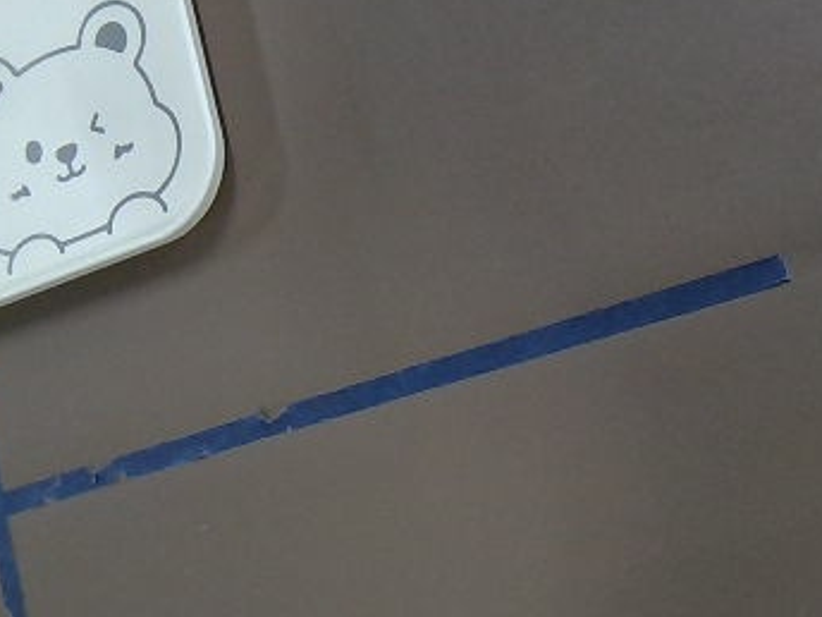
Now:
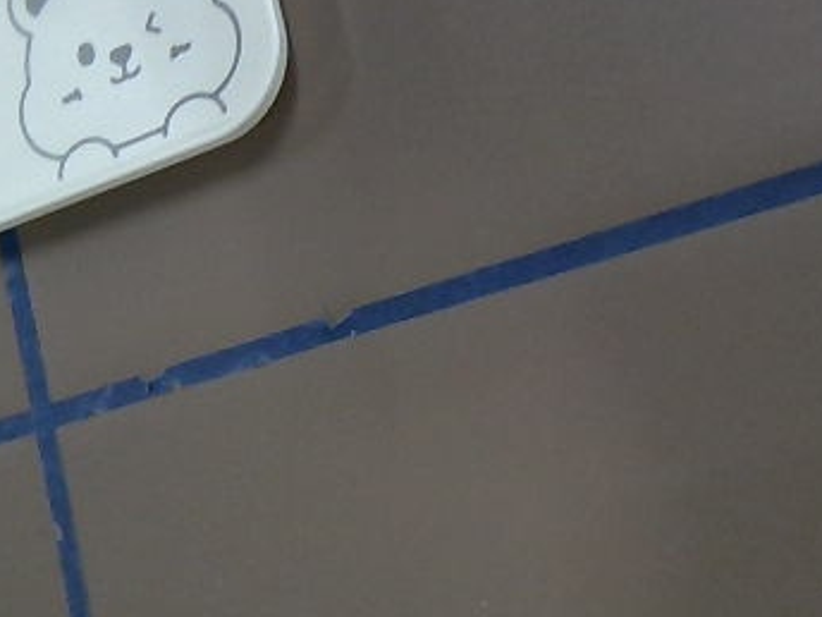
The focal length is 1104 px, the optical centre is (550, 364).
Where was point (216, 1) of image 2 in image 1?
[157, 102]
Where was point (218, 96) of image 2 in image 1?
[160, 196]
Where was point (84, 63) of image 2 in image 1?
[32, 160]
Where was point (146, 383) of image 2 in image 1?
[93, 474]
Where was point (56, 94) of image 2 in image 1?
[5, 190]
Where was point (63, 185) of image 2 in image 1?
[13, 279]
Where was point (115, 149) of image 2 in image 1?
[62, 245]
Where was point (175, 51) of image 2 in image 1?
[119, 151]
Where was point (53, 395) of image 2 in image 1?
[5, 484]
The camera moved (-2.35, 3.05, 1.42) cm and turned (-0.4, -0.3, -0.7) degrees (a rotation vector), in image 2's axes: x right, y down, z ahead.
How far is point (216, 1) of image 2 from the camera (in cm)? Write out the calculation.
In image 1: (157, 102)
Lens distortion: small
Without the rotation = (157, 102) rotated by (0.4, 0.3, 0.7) degrees = (166, 90)
Disparity in y = 90 - 1 = 89 px
Pixels from centre = 90 - 364 = -274 px
Depth = (focal length * move down - pixels from centre * move ahead) / disparity = (1104 * 3.05 - (-274) * 1.42) / 89 = (3367.2 - (-389.08)) / 89 = 3756.28 / 89 = 42.2 cm
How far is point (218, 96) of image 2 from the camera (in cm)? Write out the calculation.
In image 1: (160, 196)
Lens distortion: small
Without the rotation = (160, 196) rotated by (0.4, 0.3, 0.7) degrees = (168, 184)
Disparity in y = 184 - 96 = 88 px
Pixels from centre = 184 - 364 = -180 px
Depth = (focal length * move down - pixels from centre * move ahead) / disparity = (1104 * 3.05 - (-180) * 1.42) / 88 = (3367.2 - (-255.6)) / 88 = 3622.8 / 88 = 41.2 cm
